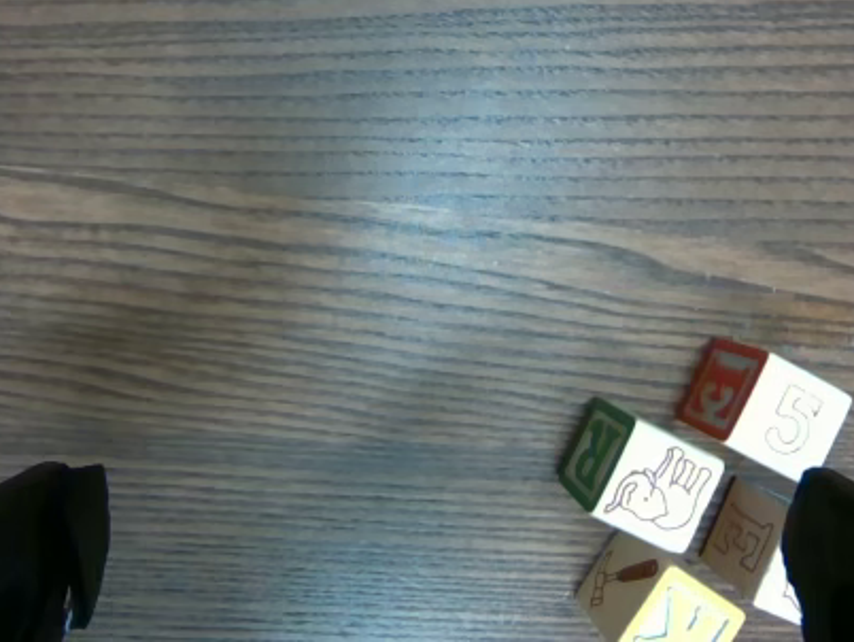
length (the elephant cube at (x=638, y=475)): 41 mm
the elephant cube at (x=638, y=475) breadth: 29 mm
